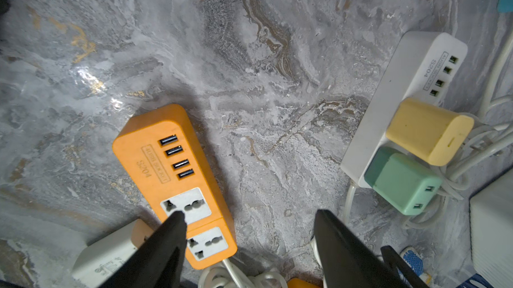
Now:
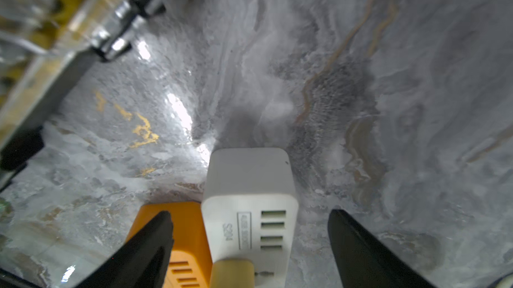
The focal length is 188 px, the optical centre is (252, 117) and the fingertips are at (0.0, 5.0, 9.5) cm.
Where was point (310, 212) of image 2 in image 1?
[251, 97]
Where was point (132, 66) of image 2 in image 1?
out of view
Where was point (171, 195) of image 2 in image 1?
[126, 110]
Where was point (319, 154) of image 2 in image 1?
[232, 30]
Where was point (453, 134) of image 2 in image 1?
out of view
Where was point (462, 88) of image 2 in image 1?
out of view
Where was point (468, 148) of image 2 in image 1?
out of view
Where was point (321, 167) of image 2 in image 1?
[239, 43]
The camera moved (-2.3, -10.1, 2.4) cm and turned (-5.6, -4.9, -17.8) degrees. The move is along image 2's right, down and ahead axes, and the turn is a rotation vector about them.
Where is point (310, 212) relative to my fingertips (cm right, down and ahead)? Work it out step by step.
In image 1: (251, 97)
Lens distortion: small
Corrected for the turn = (251, 97) rotated by (5.6, 4.9, 17.8) degrees = (276, 81)
Shift in y = 81 - 212 = -131 px
Pixels from centre = 81 - 117 = -36 px
Depth = (focal length * move down - pixels from centre * move ahead) / shift = (188 * (-10.1) - (-36) * 2.4) / (-131) = (-1898.8 - (-86.4)) / (-131) = -1812.4 / (-131) = 13.8 cm
Right of the camera ≈ 4.3 cm
Down from the camera ≈ 6.6 cm
Offset = (right, down, depth) - fingertips = (4.3, 6.6, 13.8) - (0.0, 5.0, 9.5) = (4.3, 1.6, 4.3) cm
Between the fingers? no
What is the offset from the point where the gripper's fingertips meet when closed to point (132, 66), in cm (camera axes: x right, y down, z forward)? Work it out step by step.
In image 1: out of view, so can't triangulate
Depth by eye ≈ 8.8 cm
Right of the camera = (x - centre x) * depth / focal length = (132 - 252) * 8.8 / 188 = -5.6 cm
Down from the camera = (y - centre y) * depth / focal length = (66 - 117) * 8.8 / 188 = -2.4 cm
Offset = (right, down, depth) - fingertips = (-5.6, -2.4, 8.8) - (0.0, 5.0, 9.5) = (-5.6, -7.4, -0.7) cm
Between the fingers? no
